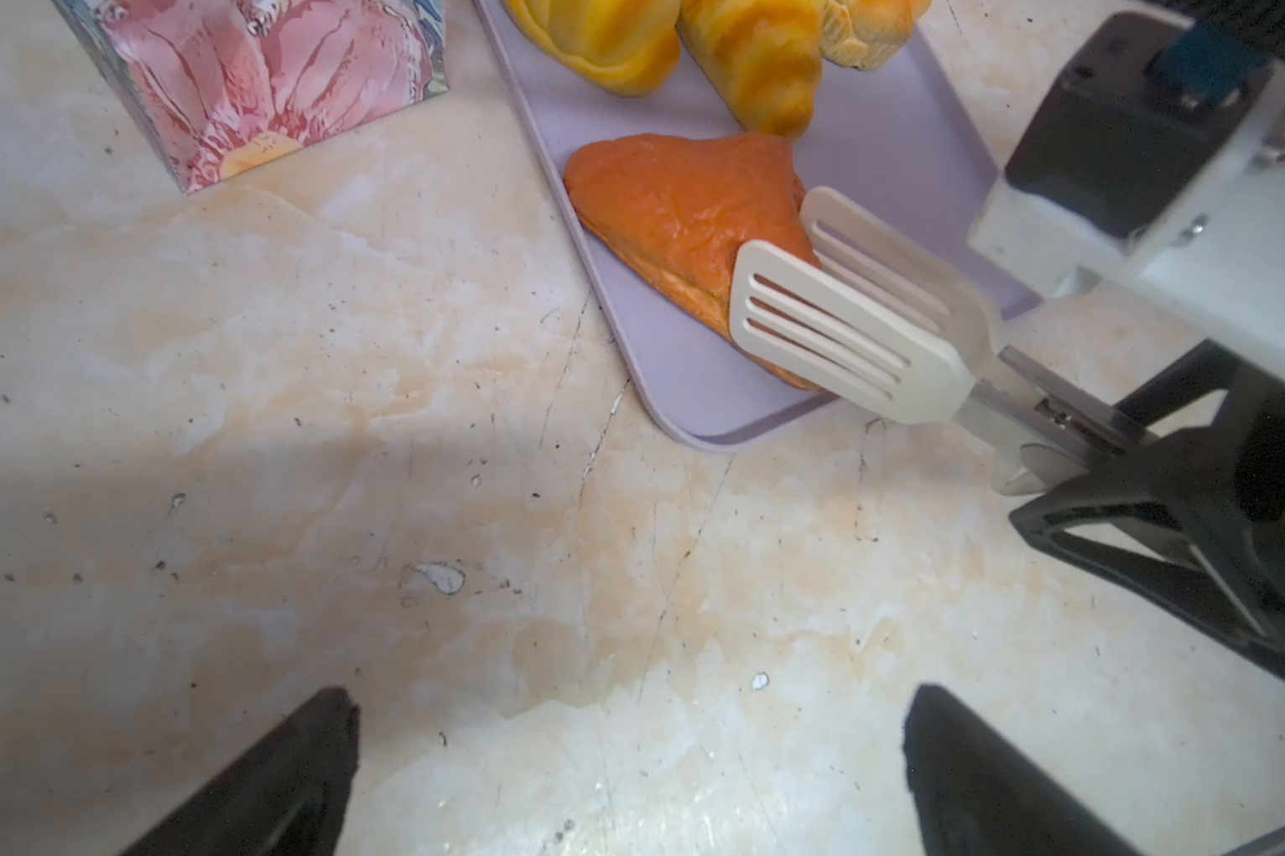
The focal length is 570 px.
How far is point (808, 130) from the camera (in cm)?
31.1
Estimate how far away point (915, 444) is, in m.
0.275
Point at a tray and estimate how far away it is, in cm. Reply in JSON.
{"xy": [683, 417], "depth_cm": 23.8}
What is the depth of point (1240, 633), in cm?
14.6
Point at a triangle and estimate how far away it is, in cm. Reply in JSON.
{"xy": [683, 207], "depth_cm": 21.9}
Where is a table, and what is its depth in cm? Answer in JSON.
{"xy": [249, 425], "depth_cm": 18.9}
